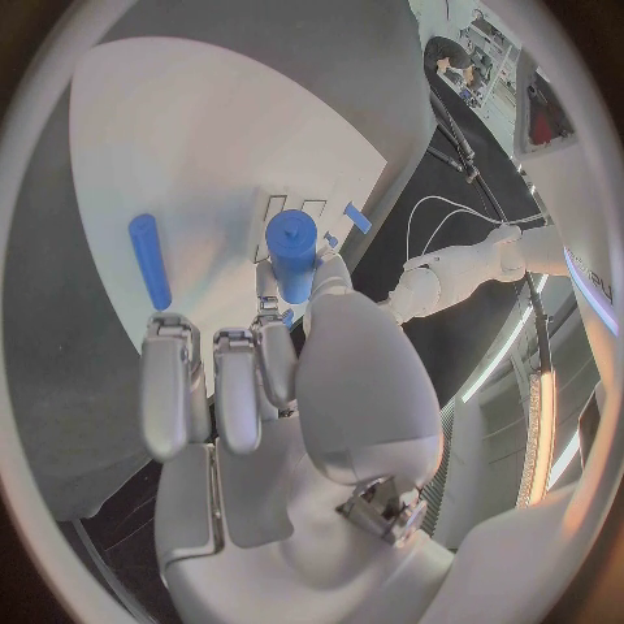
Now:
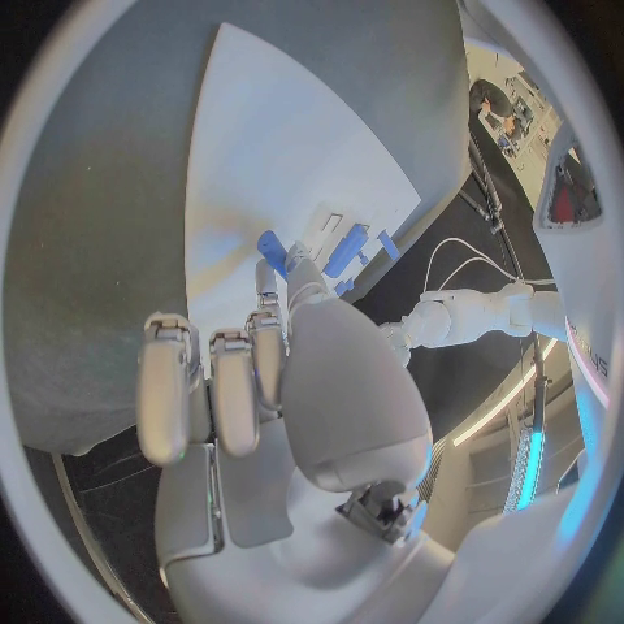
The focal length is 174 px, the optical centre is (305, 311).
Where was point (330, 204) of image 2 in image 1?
[267, 186]
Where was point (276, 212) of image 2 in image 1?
[198, 215]
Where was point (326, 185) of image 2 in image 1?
[256, 163]
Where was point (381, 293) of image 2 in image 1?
[364, 271]
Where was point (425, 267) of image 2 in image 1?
[404, 233]
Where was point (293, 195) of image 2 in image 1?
[213, 188]
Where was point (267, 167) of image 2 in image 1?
[166, 165]
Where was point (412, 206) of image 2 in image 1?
[379, 170]
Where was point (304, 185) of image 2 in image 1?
[225, 171]
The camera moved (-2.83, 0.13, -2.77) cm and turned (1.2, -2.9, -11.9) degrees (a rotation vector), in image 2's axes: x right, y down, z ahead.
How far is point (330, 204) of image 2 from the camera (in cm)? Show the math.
In image 1: (267, 186)
Lens distortion: too large to triangulate
Depth by eye: about 15.1 cm
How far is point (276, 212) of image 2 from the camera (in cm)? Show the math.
In image 1: (198, 215)
Lens distortion: too large to triangulate
Depth by eye: about 12.2 cm
